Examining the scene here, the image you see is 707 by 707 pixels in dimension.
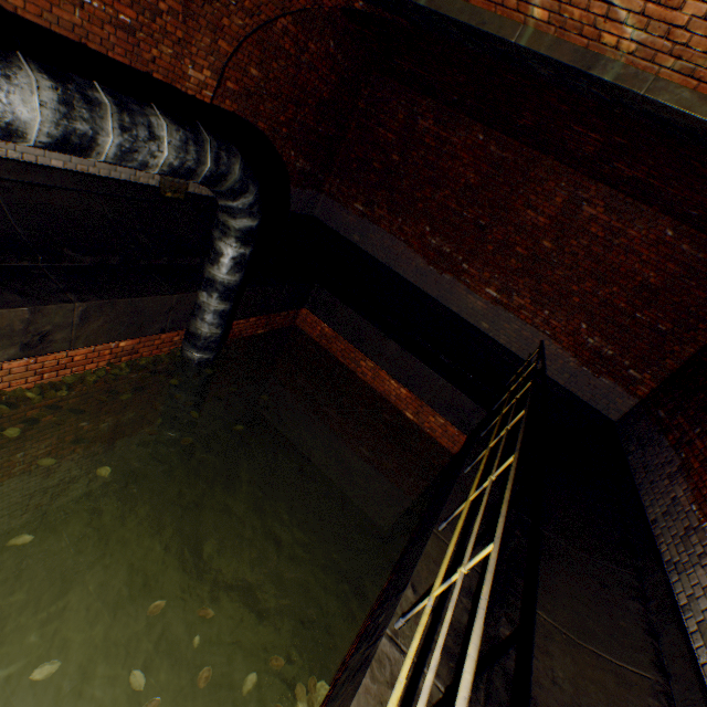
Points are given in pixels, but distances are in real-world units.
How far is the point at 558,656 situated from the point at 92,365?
625 centimetres

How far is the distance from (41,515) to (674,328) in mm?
12078

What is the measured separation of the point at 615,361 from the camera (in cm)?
761

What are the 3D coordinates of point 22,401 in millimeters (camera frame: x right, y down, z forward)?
(-3890, 565, 4156)

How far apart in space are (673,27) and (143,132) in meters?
4.28

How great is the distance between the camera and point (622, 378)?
7621 mm

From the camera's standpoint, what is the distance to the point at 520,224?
26.0ft

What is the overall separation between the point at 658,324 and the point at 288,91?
8863mm

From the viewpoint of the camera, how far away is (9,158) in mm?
4637

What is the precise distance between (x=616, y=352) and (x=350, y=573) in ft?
24.3

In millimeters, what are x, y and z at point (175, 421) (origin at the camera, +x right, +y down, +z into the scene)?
(-3369, 1283, 6676)

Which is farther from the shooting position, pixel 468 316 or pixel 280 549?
pixel 468 316

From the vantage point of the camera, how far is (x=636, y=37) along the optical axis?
2.77 metres

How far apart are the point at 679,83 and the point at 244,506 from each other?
9714 millimetres

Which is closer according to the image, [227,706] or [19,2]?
[19,2]

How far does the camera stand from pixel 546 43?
10.7ft

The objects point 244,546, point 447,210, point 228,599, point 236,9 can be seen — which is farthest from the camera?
point 447,210

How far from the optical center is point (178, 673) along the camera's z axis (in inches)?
224

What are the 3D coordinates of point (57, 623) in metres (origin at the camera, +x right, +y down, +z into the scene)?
(-4.62, 4.23, 5.53)

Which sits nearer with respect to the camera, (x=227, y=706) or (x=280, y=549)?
(x=227, y=706)

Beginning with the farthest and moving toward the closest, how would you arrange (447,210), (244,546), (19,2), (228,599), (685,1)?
(447,210)
(244,546)
(228,599)
(19,2)
(685,1)

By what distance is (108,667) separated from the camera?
5.48 m

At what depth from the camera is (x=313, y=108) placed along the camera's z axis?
7.96 meters
